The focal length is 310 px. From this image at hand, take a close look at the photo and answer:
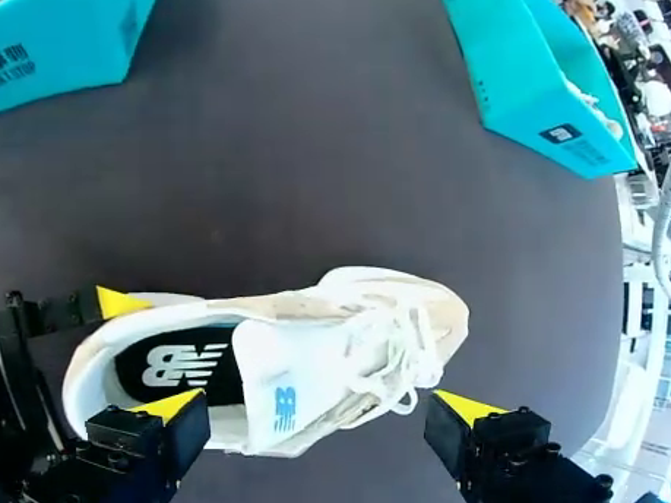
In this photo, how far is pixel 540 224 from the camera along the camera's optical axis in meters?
0.38

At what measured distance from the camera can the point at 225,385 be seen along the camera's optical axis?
183 millimetres

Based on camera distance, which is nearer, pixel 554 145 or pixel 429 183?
pixel 429 183

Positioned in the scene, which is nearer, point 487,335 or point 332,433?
point 332,433

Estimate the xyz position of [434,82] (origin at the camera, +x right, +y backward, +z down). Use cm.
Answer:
(12.4, -32.8, -21.2)

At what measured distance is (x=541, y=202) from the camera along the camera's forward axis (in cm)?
39.1

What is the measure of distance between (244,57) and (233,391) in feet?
0.95

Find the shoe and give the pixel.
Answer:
(298,354)

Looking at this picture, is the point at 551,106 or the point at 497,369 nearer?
the point at 551,106

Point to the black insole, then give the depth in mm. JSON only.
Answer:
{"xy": [174, 363], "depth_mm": 172}

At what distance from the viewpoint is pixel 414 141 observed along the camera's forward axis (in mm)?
304

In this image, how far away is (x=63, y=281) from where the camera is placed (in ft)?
0.57

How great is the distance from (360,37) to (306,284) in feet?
0.94

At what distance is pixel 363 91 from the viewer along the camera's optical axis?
0.29 metres

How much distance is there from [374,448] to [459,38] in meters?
0.55

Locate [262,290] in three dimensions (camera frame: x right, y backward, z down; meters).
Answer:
(-0.057, -0.236, 0.030)

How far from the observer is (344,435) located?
25.0cm

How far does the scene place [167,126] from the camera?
0.22 meters

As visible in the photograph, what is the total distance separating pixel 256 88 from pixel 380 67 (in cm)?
14.4
